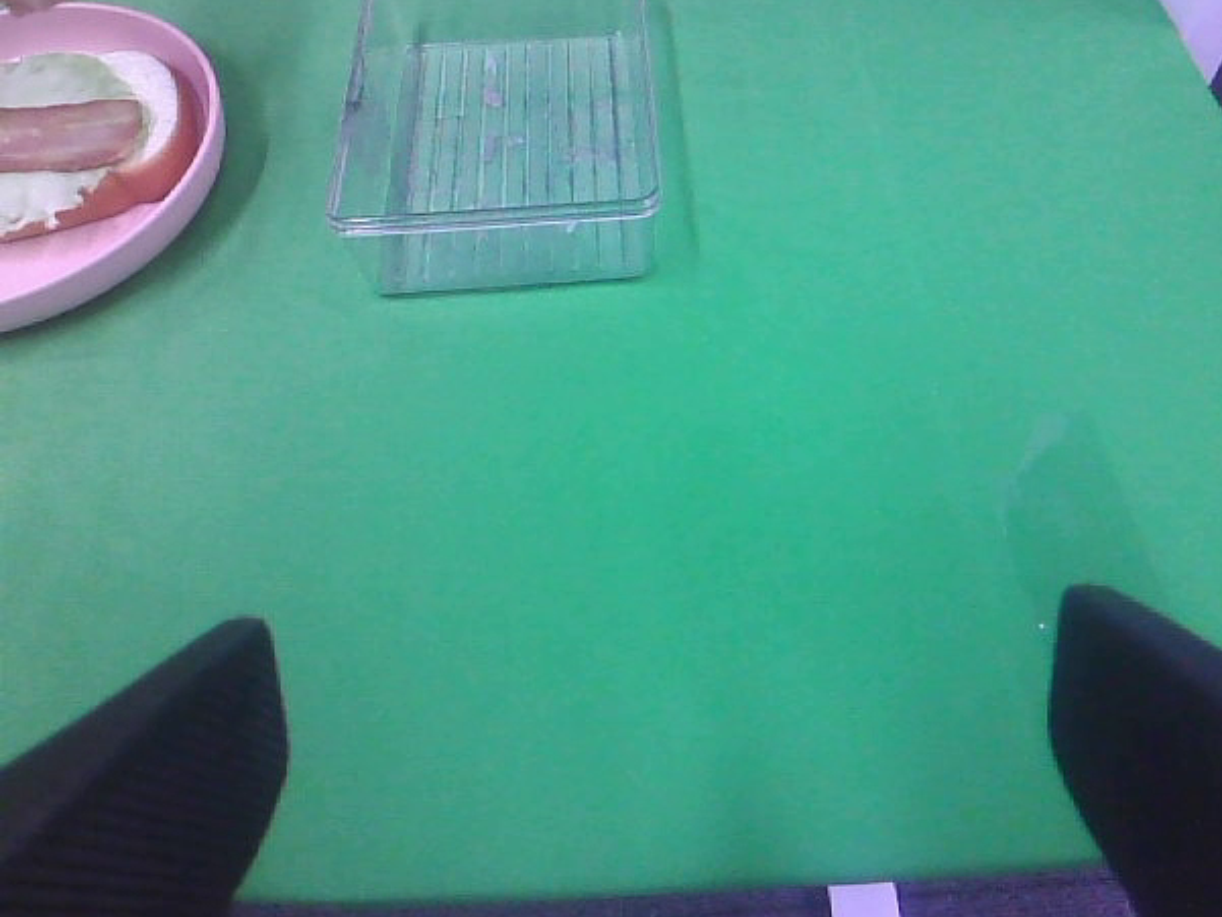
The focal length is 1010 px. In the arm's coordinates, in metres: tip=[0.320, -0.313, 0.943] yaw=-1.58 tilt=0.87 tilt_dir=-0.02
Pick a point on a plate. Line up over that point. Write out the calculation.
Plate: pixel (55, 271)
Where the gripper would land: (621, 861)
Error right in the image ≈ -0.242 m
Error up in the image ≈ 0.235 m
Image right, in the arm's axes = (cos(yaw), sin(yaw)) = (cos(-1.58), sin(-1.58)) = (-0.009, -1.000)
Image up, in the arm's axes = (-sin(yaw), cos(yaw)) = (1.000, -0.009)
Move = error right × image right + error up × image up = -0.242 × (-0.009, -1.000) + 0.235 × (1.000, -0.009) = (0.237, 0.240) m
Goal = tip + move = (0.320, -0.313) + (0.237, 0.240) = (0.557, -0.073) m
Length of the move = √(0.237² + 0.240²) = 0.337 m
Lined up before the move (within 0.02 m)? 0.337 ≥ 0.02, so no
